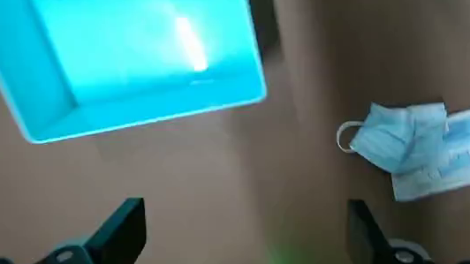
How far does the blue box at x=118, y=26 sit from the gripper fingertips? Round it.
Roughly 42 cm
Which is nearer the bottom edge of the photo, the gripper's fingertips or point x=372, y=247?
Point x=372, y=247
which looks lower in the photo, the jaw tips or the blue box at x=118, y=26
The jaw tips
